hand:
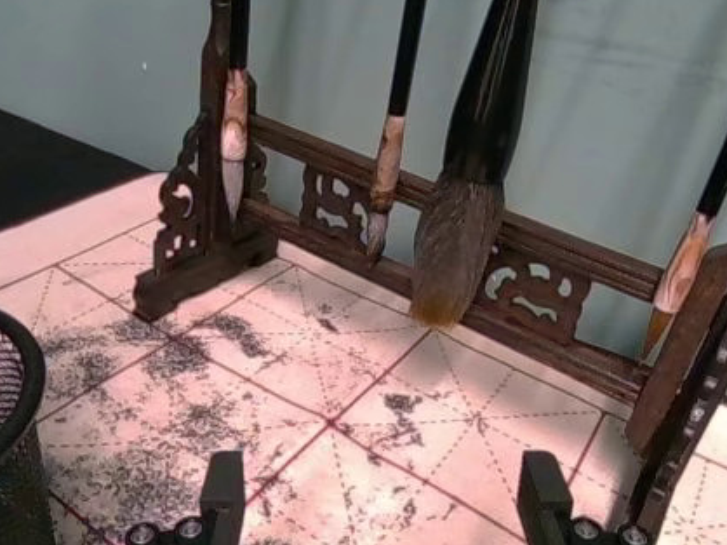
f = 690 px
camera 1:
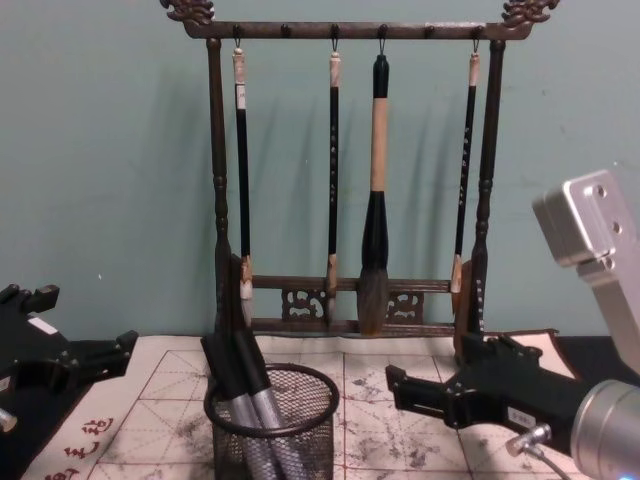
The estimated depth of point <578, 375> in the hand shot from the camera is 29.0 cm.
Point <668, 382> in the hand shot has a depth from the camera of 25.9 cm.
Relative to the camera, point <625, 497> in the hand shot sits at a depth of 30.3 cm.
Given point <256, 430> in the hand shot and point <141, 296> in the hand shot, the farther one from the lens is point <141, 296> in the hand shot.
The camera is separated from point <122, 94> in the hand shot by 52.6 cm.
